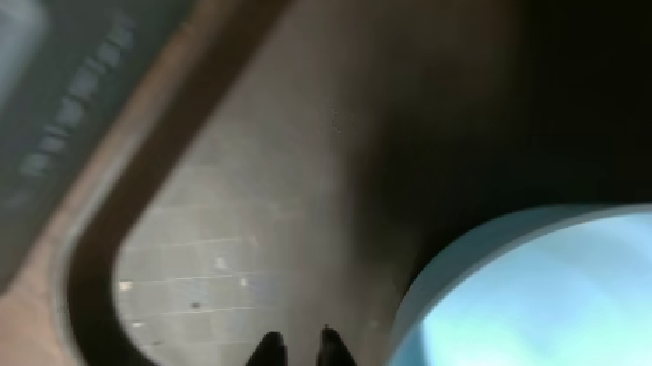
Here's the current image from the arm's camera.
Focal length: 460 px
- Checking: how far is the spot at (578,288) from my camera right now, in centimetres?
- Approximately 14.3 cm.
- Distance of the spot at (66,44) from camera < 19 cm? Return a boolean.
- True
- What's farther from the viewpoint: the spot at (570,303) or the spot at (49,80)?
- The spot at (570,303).
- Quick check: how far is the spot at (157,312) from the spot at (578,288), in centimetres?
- Approximately 13.7 cm.
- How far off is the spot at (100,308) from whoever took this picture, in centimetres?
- Approximately 15.0 cm.
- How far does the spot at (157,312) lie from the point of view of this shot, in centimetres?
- Approximately 15.1 cm.
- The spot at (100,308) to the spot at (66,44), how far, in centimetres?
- Approximately 9.4 cm.
